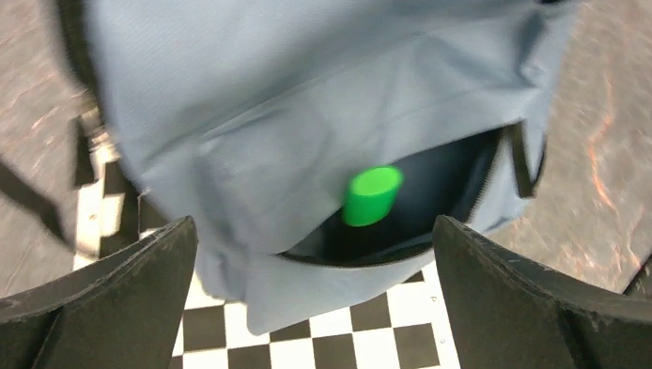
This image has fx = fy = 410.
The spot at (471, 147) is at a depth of twenty-four centimetres.
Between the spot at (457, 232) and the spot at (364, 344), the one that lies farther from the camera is the spot at (364, 344).
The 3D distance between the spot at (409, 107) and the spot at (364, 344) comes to twenty-three centimetres.
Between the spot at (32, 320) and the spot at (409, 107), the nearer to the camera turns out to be the spot at (32, 320).
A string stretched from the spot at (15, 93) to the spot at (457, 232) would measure forty-eight centimetres.
